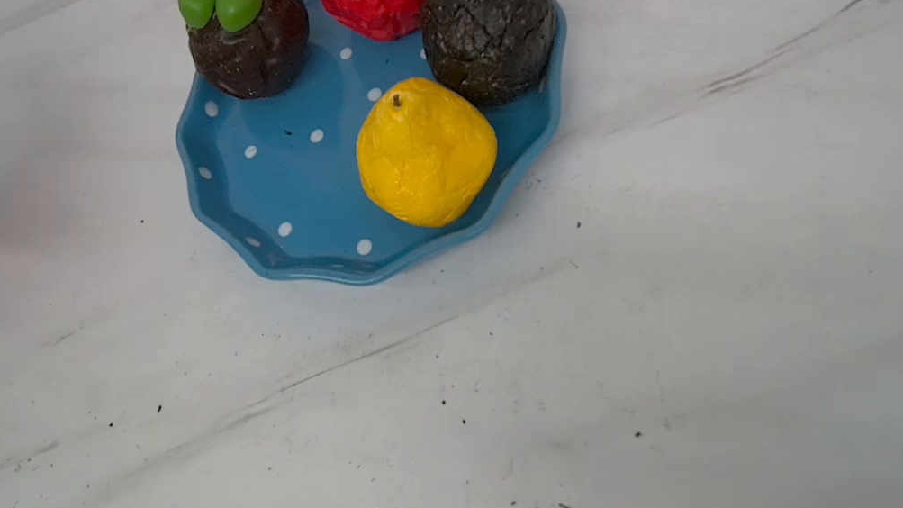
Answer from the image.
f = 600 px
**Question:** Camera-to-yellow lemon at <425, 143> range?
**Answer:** Approximately 228 millimetres.

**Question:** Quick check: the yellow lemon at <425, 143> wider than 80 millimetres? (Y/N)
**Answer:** N.

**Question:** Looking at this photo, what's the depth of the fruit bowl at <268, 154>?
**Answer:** Estimated at 314 millimetres.

